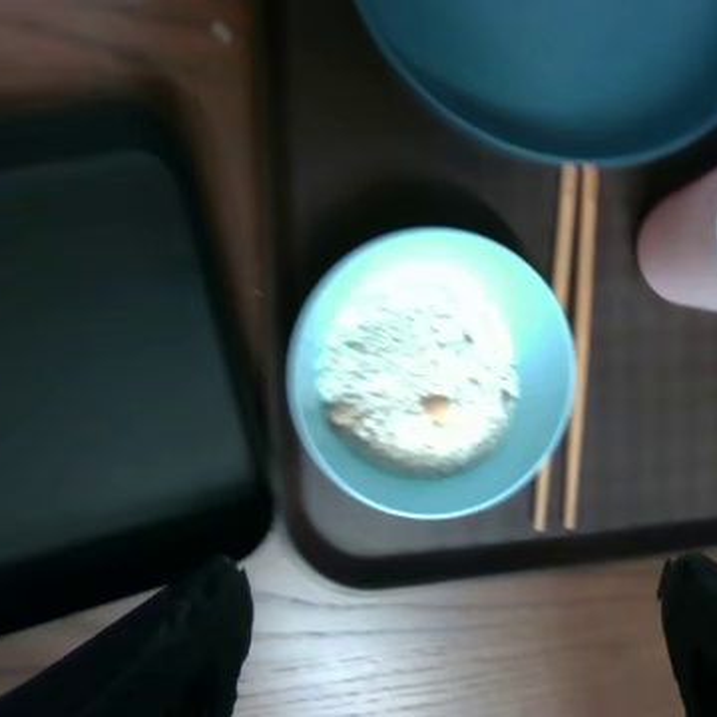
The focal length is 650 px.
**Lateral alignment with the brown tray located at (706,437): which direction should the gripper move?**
Right

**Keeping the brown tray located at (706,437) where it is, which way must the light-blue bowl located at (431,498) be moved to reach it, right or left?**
Right

